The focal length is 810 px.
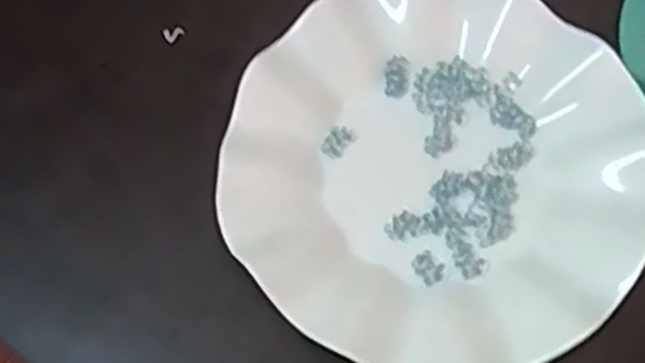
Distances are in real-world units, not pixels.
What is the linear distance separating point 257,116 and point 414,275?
0.329ft

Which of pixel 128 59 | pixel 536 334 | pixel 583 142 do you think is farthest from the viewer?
pixel 128 59

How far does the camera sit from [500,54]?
1.274ft

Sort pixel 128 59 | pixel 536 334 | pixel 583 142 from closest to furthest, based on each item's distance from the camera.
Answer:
1. pixel 536 334
2. pixel 583 142
3. pixel 128 59

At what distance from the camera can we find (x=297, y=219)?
362mm

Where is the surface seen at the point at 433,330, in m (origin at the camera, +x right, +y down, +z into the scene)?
(0.046, 0.061, 0.339)

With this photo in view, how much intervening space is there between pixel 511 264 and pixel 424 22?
12.3 cm

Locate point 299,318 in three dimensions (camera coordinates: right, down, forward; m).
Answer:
(-0.009, 0.056, 0.339)

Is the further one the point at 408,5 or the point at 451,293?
the point at 408,5

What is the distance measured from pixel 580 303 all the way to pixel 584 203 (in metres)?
0.048

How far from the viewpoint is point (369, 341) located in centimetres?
33.6

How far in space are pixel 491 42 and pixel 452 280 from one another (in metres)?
0.120

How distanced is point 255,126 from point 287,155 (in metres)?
0.020

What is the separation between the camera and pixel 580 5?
0.417 meters

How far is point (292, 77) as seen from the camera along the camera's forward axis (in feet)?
1.247

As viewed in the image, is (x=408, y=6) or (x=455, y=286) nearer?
(x=455, y=286)

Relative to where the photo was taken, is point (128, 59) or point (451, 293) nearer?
point (451, 293)

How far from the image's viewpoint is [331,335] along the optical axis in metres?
0.337

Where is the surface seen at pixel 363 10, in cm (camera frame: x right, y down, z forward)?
(2.0, -8.3, 38.9)

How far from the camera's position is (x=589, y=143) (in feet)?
1.206

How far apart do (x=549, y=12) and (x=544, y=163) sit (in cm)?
7.2

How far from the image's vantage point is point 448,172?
36.8 cm

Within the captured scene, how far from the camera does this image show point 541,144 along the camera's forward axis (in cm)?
37.5
